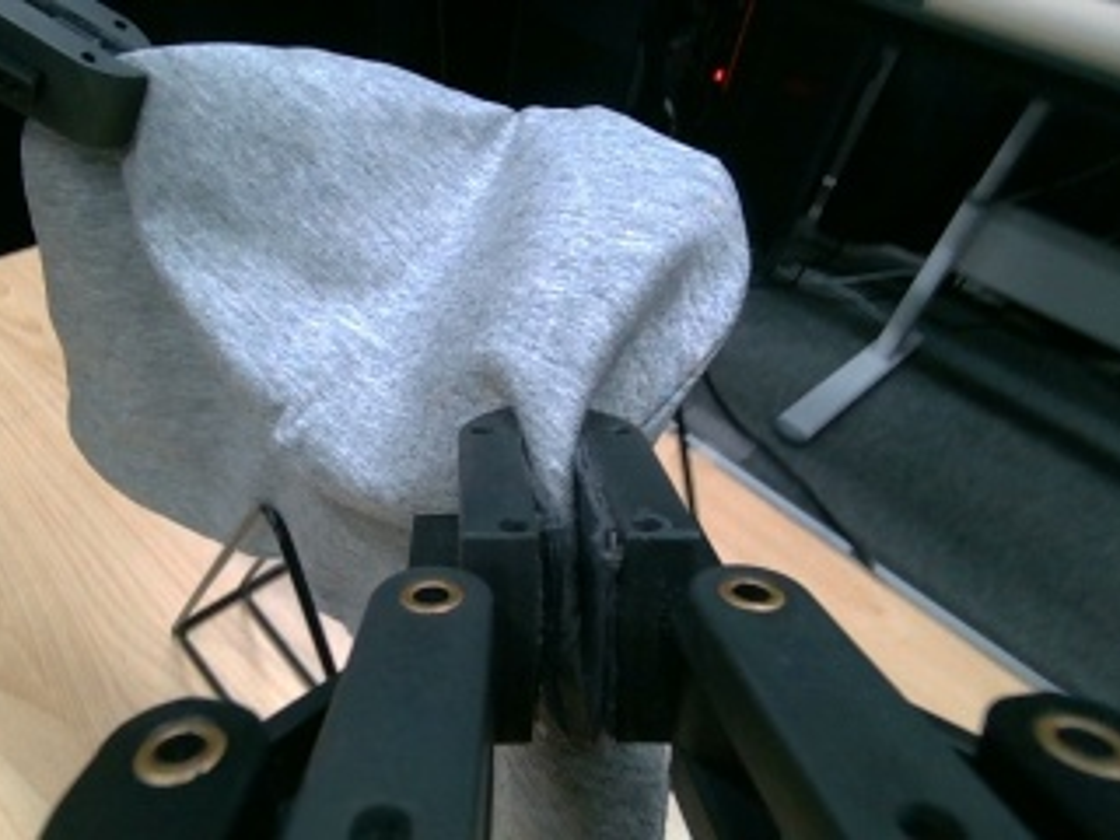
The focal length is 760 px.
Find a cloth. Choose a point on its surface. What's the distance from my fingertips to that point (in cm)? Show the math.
Where the fingertips would meet: at (538, 463), depth ≈ 11.2 cm
Cloth: at (369, 257), depth ≈ 17.3 cm
Ahead = object depth − fingertip depth = 17.3 − 11.2 = 6.1 cm
Right of the fingertips ≈ -3.4 cm
Down from the fingertips ≈ -4.3 cm
Straight-line distance = √(ahead² + right² + down²) = √(6.1² + (-3.4)² + (-4.3)²) = 8.2 cm
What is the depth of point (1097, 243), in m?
1.288
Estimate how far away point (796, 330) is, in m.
1.673
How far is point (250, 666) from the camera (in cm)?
33.2
